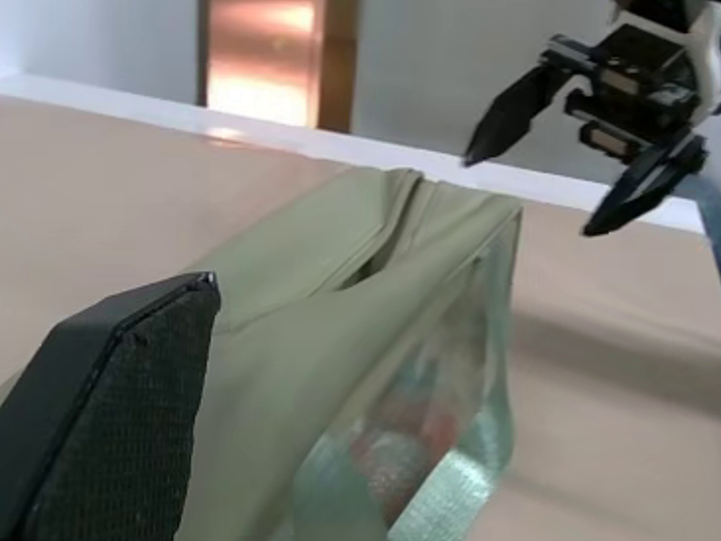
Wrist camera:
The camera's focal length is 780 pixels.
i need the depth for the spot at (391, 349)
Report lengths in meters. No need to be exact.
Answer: 0.23 metres
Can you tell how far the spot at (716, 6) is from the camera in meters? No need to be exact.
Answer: 0.33 metres
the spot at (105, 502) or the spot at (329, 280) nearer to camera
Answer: the spot at (105, 502)
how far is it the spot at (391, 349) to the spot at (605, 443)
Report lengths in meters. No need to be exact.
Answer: 0.22 metres
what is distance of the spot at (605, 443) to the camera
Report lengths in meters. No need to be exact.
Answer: 0.40 metres
